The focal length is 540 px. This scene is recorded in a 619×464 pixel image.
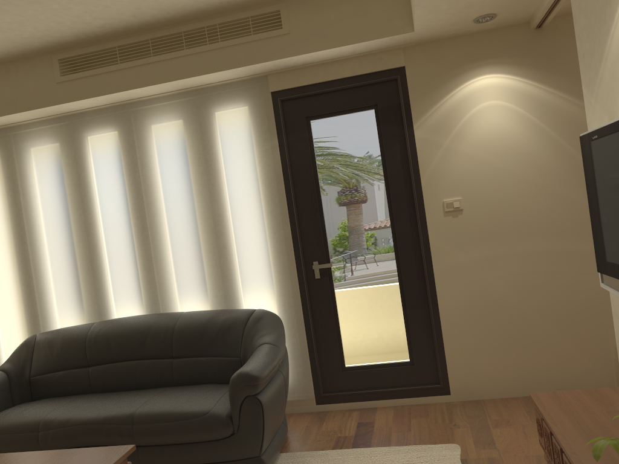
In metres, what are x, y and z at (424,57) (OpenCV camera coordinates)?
(0.83, -1.25, 3.84)

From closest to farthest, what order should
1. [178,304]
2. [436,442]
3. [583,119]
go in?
1. [436,442]
2. [583,119]
3. [178,304]

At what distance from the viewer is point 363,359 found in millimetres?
4084

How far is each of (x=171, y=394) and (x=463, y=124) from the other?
8.90 ft

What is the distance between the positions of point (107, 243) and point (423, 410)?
2.78 m

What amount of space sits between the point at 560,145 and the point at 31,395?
4.26 m

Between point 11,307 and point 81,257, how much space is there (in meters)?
0.79

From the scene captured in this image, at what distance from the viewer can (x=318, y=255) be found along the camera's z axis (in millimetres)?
4077

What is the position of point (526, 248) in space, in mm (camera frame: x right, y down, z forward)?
(1528, 117, 3770)

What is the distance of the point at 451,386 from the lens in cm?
391

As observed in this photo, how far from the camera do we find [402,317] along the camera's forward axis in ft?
13.2

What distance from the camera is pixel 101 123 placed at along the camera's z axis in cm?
432

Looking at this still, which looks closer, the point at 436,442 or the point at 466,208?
the point at 436,442

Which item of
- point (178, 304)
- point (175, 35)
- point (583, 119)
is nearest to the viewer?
point (583, 119)

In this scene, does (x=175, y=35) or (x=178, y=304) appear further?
(x=178, y=304)

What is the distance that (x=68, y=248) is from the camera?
442 centimetres

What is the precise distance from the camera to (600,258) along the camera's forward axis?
2.57 metres

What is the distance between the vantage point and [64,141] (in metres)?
4.39

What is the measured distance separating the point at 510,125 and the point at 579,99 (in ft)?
1.56

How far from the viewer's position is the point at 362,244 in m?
4.04

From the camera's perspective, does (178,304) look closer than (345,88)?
No

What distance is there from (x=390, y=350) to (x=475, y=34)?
2365 mm

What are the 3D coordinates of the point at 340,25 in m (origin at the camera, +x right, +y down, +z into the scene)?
(0.21, -1.40, 3.65)
